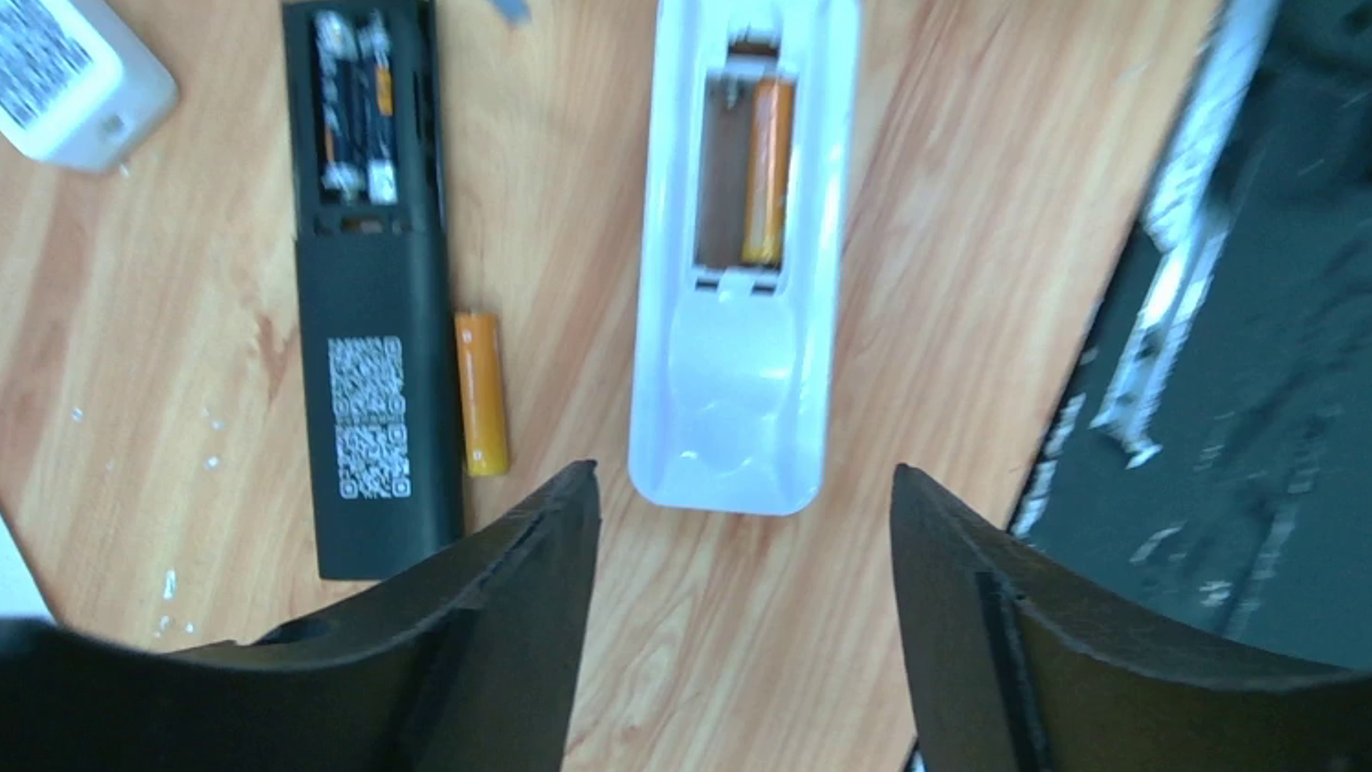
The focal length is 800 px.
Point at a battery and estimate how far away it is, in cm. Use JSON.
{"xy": [773, 90], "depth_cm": 18.6}
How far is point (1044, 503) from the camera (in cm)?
21.0
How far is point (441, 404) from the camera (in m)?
0.203
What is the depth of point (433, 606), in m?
0.082
